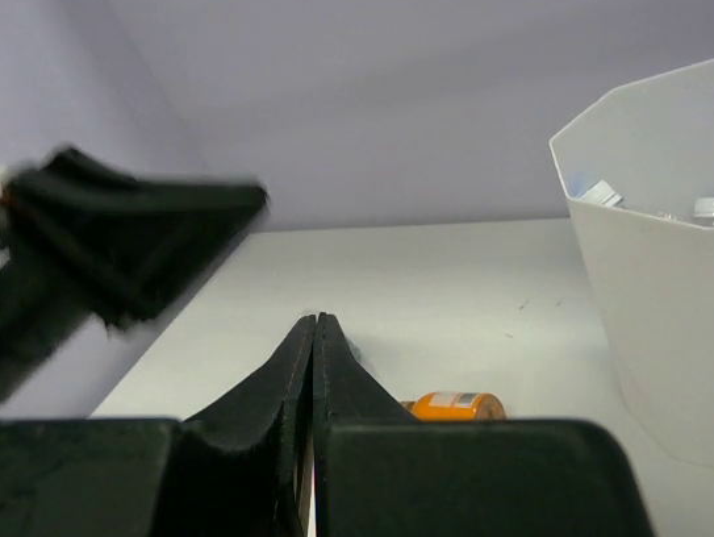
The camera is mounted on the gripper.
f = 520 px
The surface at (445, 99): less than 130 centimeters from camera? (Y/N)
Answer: Y
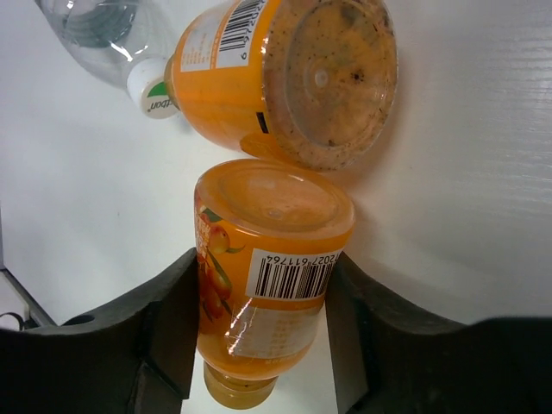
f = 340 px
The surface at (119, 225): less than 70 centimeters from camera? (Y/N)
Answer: Y
